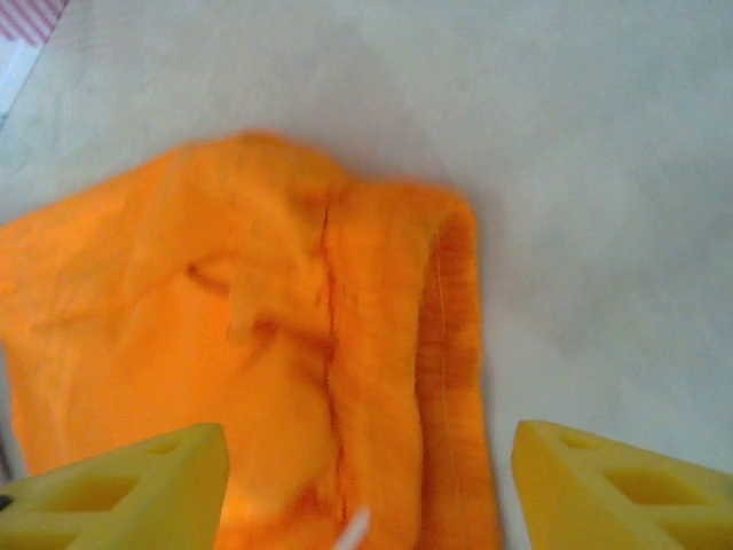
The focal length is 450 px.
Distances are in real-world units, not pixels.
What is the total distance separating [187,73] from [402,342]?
18.6cm

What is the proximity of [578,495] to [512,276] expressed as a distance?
0.09 metres

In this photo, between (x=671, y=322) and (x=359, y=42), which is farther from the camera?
(x=359, y=42)

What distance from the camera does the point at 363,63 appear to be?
173 mm

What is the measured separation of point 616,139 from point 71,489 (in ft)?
0.50

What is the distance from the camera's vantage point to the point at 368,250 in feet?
0.45

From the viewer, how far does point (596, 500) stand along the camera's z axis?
0.06 metres

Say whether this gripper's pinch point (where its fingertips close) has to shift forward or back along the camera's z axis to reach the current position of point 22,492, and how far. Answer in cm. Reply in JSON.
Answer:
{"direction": "back", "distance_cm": 2.8}

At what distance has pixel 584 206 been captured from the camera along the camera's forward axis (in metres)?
0.14

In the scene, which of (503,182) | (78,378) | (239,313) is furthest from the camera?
(78,378)

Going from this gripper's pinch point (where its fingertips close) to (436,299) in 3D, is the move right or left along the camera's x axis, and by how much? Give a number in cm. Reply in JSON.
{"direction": "right", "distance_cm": 2.4}

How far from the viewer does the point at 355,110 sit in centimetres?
17.8

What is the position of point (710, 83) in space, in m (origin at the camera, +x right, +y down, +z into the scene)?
(0.091, -0.050, 0.116)

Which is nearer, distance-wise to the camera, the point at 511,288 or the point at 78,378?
the point at 511,288

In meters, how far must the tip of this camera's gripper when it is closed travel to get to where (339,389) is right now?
0.07

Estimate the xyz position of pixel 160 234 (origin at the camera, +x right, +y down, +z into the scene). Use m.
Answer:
(-0.093, -0.020, 0.208)

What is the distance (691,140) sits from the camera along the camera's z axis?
0.12m

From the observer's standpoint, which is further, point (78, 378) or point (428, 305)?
point (78, 378)

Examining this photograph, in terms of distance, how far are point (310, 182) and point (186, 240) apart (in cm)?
8.6

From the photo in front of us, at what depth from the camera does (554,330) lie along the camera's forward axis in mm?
146

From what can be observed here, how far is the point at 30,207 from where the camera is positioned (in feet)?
1.20

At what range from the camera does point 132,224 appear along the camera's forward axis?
26.7 cm

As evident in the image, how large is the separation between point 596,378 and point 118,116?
29.0cm

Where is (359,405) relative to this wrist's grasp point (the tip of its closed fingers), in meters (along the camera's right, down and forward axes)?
(-0.002, 0.008, 0.059)

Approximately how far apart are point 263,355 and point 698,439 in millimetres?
141

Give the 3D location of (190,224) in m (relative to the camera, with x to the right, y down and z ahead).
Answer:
(-0.074, -0.023, 0.196)

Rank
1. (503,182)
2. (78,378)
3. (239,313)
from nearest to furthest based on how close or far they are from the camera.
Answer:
1. (503,182)
2. (239,313)
3. (78,378)
